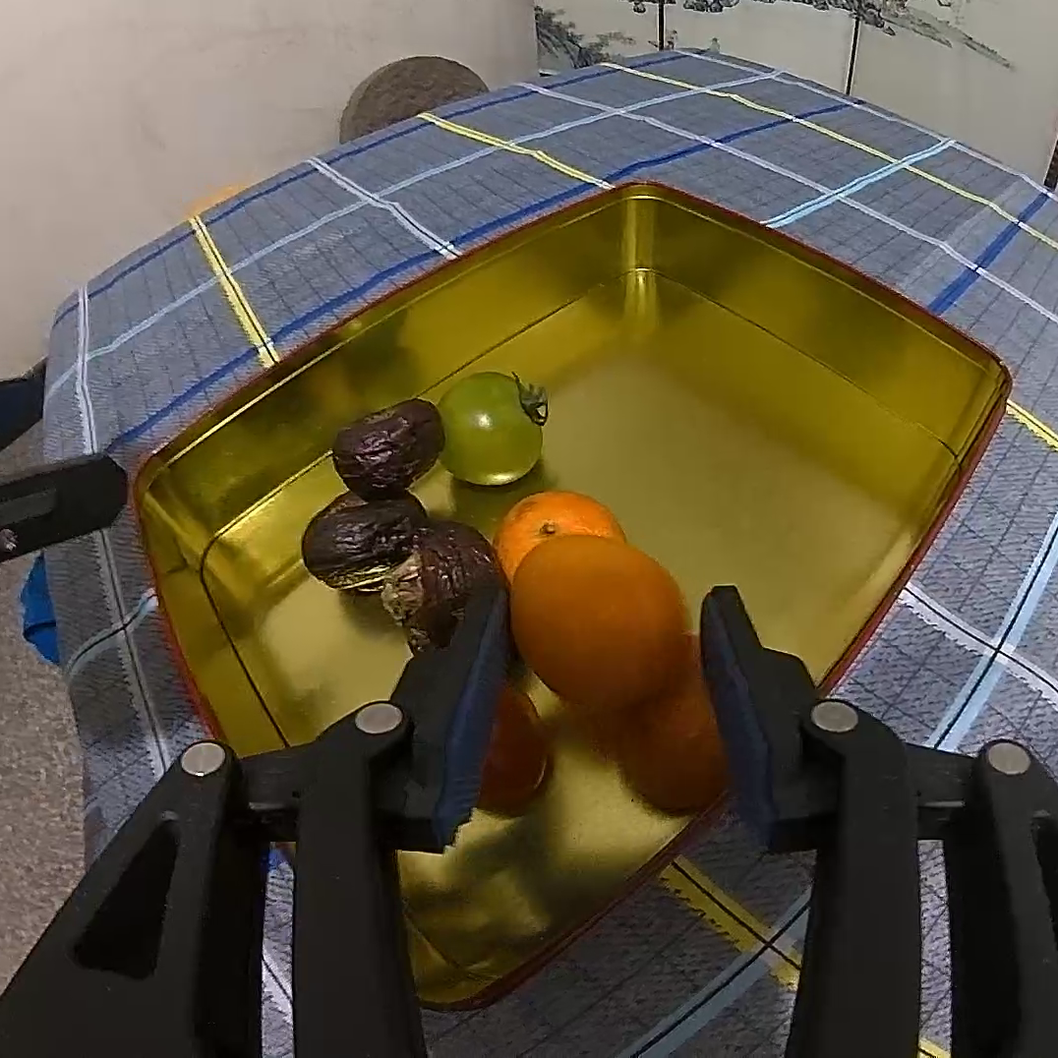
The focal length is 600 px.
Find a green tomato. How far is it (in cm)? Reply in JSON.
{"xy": [491, 430], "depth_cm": 18.0}
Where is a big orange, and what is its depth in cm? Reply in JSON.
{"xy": [596, 621], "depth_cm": 9.6}
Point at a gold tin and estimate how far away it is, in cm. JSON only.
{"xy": [802, 291], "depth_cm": 21.9}
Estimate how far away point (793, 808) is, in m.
0.063
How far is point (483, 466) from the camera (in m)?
0.182
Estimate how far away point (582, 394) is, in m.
0.227
